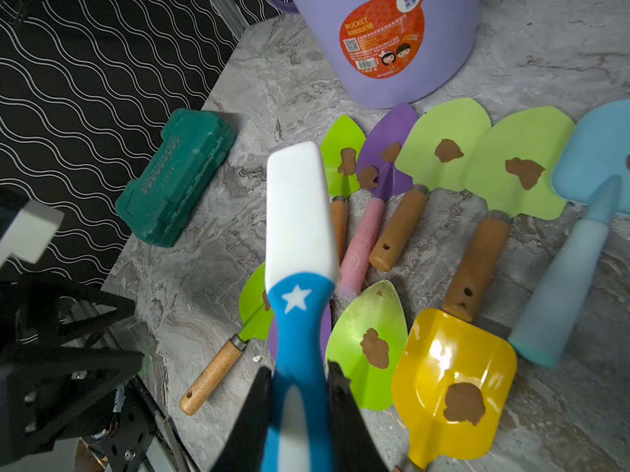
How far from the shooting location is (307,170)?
0.147 metres

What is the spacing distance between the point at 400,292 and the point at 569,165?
161 mm

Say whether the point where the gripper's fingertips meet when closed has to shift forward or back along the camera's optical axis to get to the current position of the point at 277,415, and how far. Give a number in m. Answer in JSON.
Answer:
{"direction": "back", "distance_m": 0.022}

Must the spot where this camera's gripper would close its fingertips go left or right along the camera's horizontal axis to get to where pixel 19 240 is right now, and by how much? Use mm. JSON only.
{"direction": "left", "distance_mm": 183}

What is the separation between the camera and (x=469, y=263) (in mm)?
214

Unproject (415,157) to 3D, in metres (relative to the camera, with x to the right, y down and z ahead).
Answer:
(0.105, -0.078, 0.286)

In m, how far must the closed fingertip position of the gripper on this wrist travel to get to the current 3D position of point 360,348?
0.167

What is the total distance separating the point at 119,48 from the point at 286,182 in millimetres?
621

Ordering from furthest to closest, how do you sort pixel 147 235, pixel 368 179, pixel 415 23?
pixel 147 235, pixel 368 179, pixel 415 23

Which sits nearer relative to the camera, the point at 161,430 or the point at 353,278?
the point at 353,278

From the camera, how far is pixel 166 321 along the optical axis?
15.41 inches

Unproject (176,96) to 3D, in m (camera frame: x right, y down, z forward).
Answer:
(-0.336, -0.314, 0.614)

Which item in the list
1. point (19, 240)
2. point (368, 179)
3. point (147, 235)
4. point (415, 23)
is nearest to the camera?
point (19, 240)

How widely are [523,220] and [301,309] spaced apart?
22.3 cm

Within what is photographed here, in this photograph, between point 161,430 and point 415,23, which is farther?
point 161,430

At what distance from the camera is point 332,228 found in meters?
0.127

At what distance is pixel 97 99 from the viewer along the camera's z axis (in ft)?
1.627

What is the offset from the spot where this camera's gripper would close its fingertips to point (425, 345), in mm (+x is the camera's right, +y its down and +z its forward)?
(88, 31, 122)

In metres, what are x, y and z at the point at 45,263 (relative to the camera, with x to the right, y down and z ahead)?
(-0.535, 0.052, 0.490)

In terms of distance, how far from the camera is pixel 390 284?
24.1cm

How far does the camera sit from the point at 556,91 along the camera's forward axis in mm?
256

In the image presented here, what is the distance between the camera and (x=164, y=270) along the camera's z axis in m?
0.439

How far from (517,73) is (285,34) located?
44.0 centimetres

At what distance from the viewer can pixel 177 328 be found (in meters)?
0.375

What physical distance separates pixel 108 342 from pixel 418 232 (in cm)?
51.5

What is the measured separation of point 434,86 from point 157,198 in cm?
43.3

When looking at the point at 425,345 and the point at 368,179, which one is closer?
the point at 425,345
